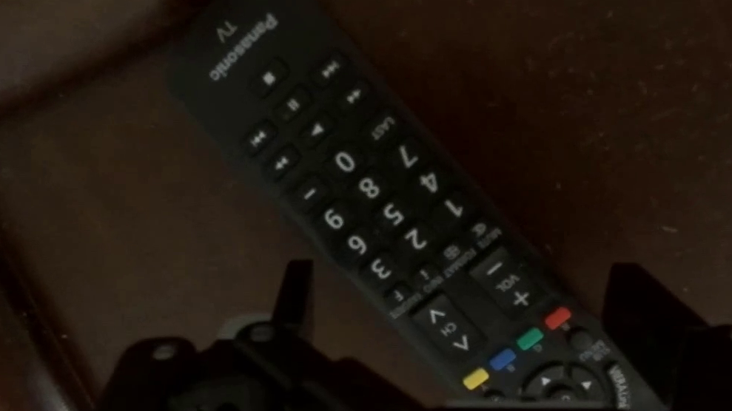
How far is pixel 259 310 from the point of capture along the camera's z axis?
20.0 centimetres

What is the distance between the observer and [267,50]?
0.156 meters

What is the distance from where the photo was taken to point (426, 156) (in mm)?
159

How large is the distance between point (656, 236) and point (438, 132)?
0.270ft

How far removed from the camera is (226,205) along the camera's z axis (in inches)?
7.57

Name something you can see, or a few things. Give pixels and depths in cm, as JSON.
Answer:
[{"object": "black remote", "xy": [351, 177], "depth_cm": 16.2}]

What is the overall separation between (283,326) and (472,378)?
7.9cm

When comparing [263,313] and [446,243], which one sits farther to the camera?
[263,313]

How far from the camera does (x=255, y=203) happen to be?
192 millimetres

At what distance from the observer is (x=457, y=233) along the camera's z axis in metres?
0.163

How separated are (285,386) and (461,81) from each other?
0.393 feet

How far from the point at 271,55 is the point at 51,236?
0.113 m

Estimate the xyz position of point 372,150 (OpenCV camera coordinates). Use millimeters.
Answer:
(2, -16, 160)

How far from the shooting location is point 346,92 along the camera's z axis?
0.514 feet

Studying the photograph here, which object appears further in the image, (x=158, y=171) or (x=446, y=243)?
(x=158, y=171)

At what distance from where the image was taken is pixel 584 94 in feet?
0.587

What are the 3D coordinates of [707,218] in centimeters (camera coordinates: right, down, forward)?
(11.4, 0.4, 18.5)

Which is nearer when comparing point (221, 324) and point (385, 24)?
point (385, 24)
